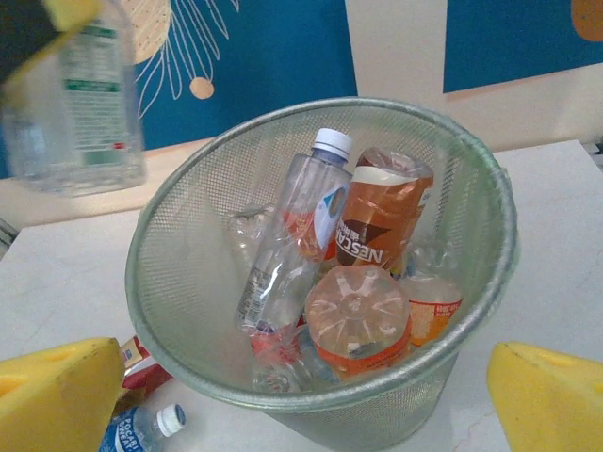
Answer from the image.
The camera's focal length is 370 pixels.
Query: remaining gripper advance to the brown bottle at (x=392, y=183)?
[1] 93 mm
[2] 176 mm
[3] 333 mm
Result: 2
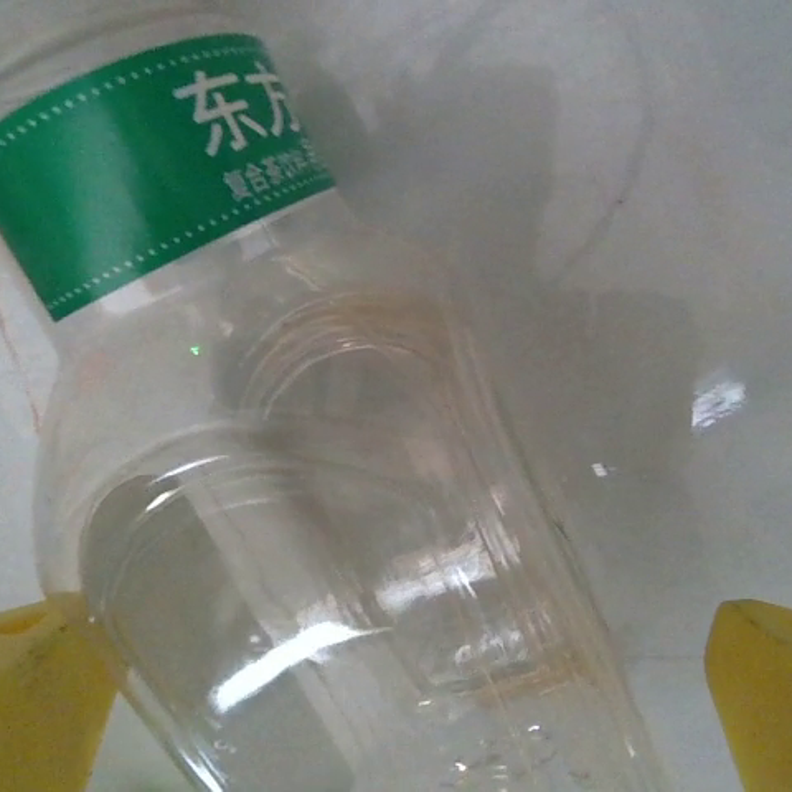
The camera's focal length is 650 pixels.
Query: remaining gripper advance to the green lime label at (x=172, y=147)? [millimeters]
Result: 18 mm
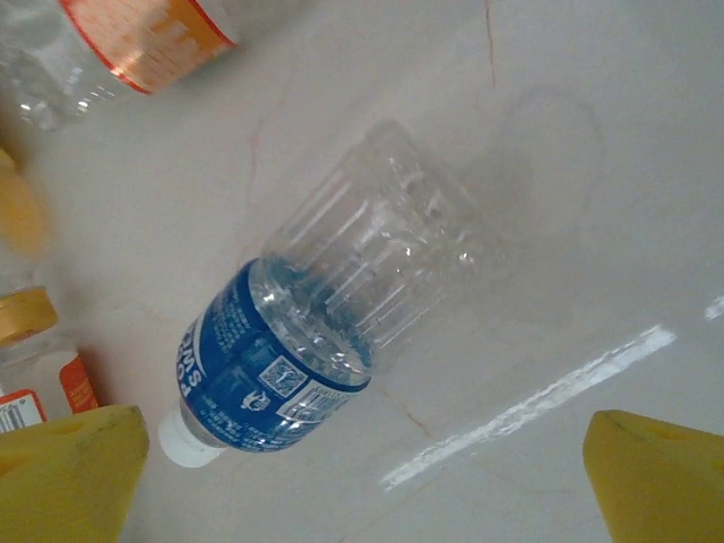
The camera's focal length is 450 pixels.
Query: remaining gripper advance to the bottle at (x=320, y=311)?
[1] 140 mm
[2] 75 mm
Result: 2
